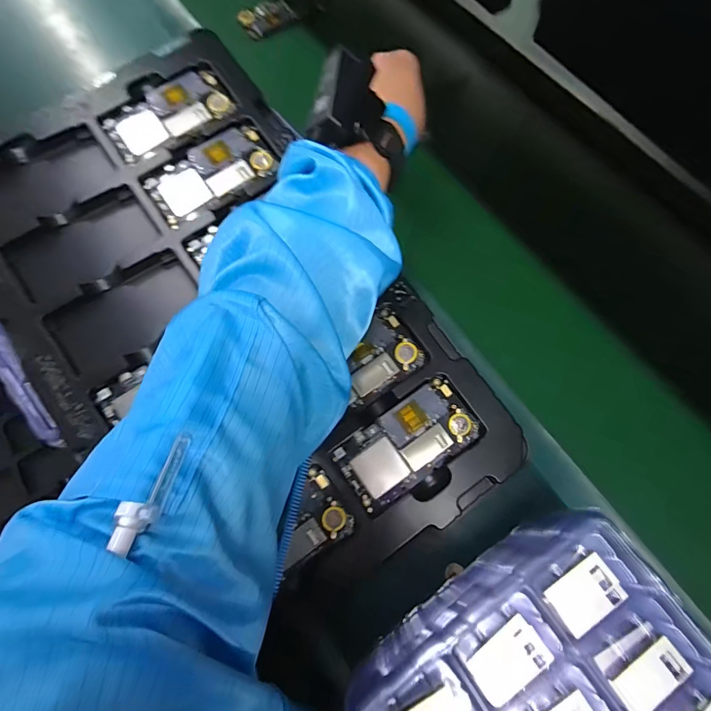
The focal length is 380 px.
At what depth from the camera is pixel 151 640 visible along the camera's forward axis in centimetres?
12.9

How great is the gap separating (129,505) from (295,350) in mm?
108

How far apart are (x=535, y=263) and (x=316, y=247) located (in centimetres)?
46.7

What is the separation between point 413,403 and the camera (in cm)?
35.0

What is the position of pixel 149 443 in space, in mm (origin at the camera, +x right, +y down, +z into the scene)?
(-85, 37, 160)

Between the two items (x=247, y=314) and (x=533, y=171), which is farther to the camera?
(x=533, y=171)

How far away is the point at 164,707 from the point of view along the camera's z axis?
12.5cm

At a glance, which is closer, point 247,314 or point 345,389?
point 247,314

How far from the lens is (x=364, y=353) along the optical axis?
360 millimetres

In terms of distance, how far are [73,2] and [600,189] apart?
897 mm

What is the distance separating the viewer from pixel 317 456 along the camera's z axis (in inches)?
13.31

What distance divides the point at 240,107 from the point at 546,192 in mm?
431

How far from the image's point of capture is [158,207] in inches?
15.60

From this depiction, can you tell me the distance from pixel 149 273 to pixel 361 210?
24.2cm

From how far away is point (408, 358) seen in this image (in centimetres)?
36.0

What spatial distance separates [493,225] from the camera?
623 millimetres

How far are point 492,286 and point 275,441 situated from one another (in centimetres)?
53.2

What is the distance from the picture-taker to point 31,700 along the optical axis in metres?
0.11

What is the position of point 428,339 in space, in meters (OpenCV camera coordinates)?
(0.071, -0.014, 0.364)

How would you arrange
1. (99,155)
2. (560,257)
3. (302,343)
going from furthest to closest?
(560,257)
(99,155)
(302,343)

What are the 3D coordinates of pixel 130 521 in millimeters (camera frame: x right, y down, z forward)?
(-83, 62, 141)

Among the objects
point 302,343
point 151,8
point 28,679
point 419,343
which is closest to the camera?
point 28,679

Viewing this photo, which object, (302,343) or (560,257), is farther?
(560,257)
